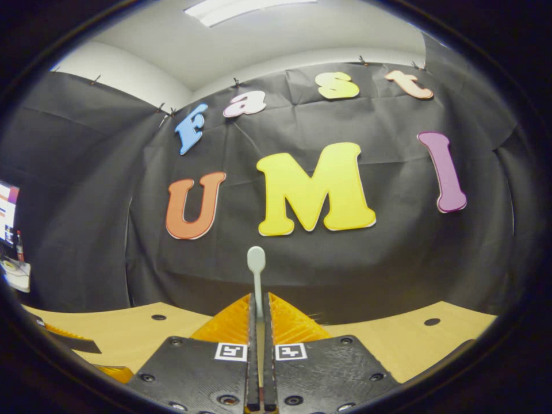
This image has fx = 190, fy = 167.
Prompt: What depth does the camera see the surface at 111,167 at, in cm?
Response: 71.9 centimetres

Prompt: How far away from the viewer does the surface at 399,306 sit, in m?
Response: 0.398 metres

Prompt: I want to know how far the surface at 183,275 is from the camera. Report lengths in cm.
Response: 64.2 centimetres

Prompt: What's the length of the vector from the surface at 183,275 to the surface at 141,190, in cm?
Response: 60.5 centimetres

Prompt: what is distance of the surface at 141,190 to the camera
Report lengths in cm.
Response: 83.7 centimetres

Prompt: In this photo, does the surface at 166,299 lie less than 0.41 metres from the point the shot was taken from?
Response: no

